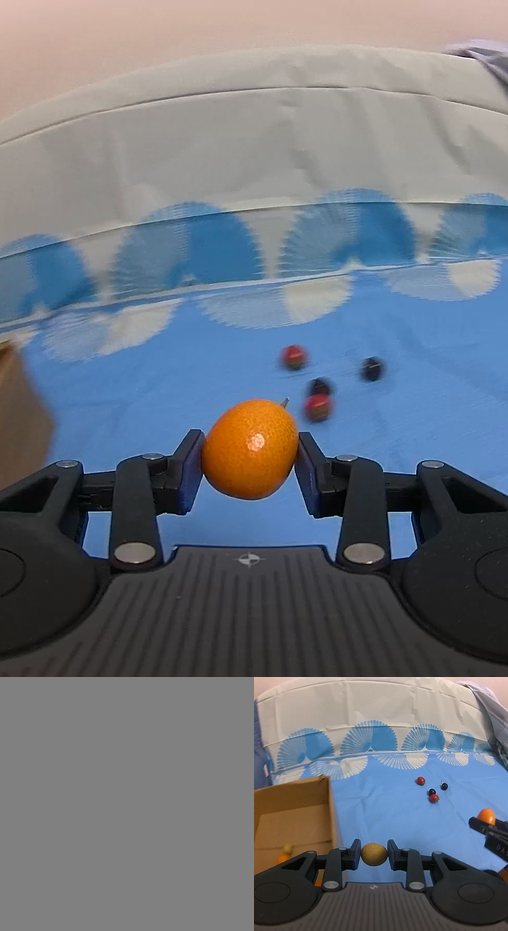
**Question:** What's the depth of the open brown cardboard box @ column 281, row 802 in this frame?
**Answer:** 36cm.

**Question:** I'm checking: the spot at pixel column 276, row 792 further than 20cm from the camera?
**Answer:** Yes.

**Question:** the depth at the spot at pixel column 472, row 804?
**Answer:** 49cm.

**Question:** How much deeper does the spot at pixel column 368, row 700 sit in the image than the spot at pixel column 305, row 820?
**Answer:** 13cm.

**Question:** Looking at this photo, would you say the spot at pixel column 363, row 774 is nearer to the camera than the small pale yellow fruit @ column 287, row 848?
**Answer:** No.

**Question:** Give an estimate of the distance between the small pale yellow fruit @ column 287, row 848 and the open brown cardboard box @ column 281, row 802.
**Answer:** 15cm.

